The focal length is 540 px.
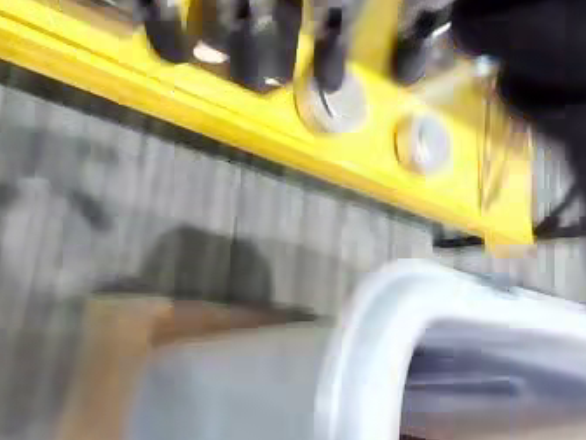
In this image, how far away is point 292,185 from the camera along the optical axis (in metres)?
0.822

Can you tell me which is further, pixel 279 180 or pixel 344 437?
pixel 279 180

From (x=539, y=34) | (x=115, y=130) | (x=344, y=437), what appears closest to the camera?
(x=539, y=34)

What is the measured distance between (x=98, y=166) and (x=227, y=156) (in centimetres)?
18.1

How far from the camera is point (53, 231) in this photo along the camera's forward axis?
60.4 cm

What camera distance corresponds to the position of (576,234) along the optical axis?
88.3cm

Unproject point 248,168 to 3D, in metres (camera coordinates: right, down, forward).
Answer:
(-0.064, -0.074, 0.777)

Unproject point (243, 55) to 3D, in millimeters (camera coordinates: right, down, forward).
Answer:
(-15, -50, 163)

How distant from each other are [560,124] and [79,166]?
2.082 ft

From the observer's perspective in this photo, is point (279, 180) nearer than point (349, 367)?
No

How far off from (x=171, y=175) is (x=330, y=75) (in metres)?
0.548

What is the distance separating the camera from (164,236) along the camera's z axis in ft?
2.244

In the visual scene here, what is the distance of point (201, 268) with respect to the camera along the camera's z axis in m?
0.710

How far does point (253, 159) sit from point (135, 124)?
0.585 ft

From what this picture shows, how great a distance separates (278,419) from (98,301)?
0.393 metres

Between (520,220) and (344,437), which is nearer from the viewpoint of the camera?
(344,437)

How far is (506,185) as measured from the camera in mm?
811

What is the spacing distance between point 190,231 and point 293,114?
239 mm

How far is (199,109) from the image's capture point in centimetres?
49.2

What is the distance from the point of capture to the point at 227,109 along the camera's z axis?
1.662 feet

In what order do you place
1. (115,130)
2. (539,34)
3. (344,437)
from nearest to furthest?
(539,34), (344,437), (115,130)

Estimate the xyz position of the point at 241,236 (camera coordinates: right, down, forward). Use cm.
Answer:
(-7.2, 2.3, 75.5)

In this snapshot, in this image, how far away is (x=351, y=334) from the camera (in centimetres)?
27.3
